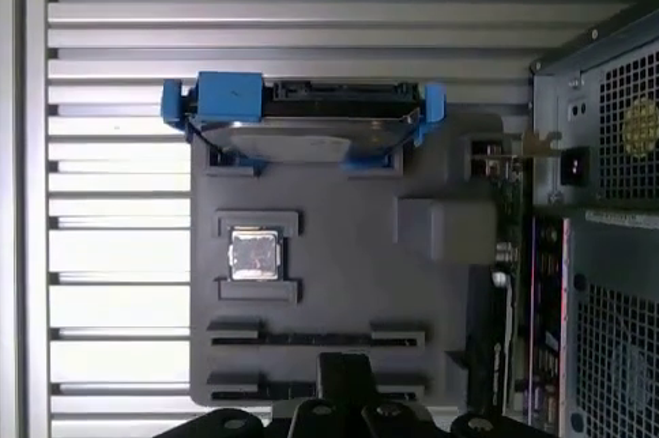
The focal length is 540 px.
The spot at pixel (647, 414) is 13 cm above the work surface.
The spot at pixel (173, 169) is 0 cm above the work surface.
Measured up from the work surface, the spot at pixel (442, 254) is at 14 cm.
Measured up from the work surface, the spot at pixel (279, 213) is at 2 cm.
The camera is 38 cm above the work surface.
